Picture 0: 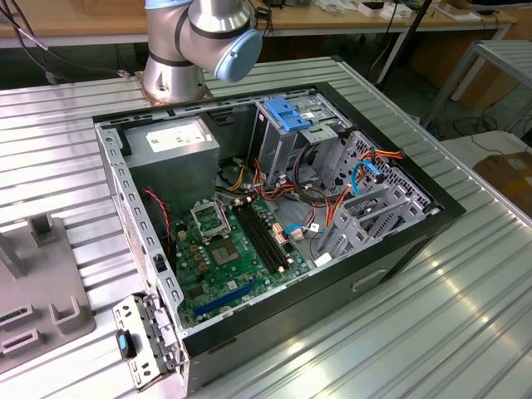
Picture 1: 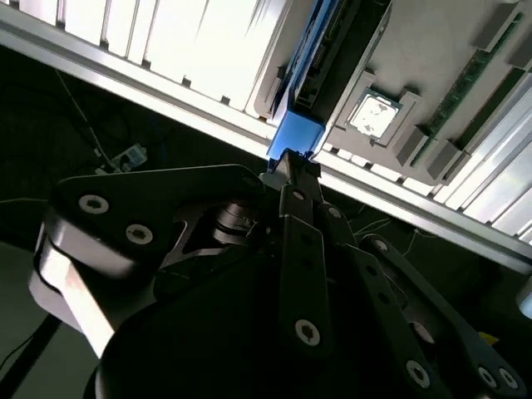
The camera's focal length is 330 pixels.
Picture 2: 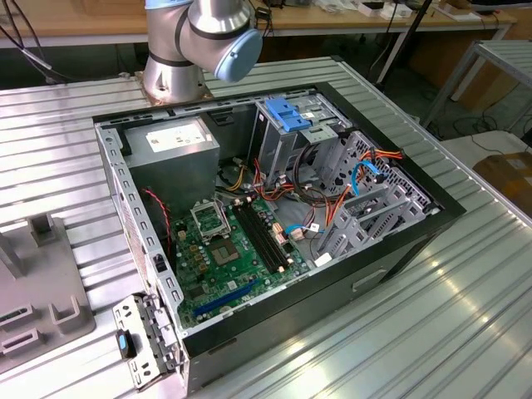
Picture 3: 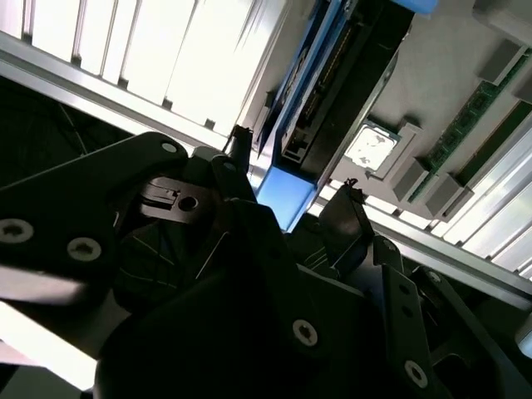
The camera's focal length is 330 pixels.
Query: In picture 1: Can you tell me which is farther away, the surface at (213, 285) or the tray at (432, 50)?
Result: tray at (432, 50)
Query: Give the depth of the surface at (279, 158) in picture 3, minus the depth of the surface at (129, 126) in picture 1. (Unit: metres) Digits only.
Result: -1.033
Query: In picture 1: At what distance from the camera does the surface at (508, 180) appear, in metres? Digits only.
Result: 0.333
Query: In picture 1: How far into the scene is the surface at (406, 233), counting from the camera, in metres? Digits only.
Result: 1.365
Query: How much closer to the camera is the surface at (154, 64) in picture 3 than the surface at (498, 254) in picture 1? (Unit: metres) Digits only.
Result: 0.119
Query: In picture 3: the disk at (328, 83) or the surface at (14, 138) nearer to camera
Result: disk at (328, 83)
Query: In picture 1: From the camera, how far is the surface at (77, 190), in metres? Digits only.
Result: 0.075
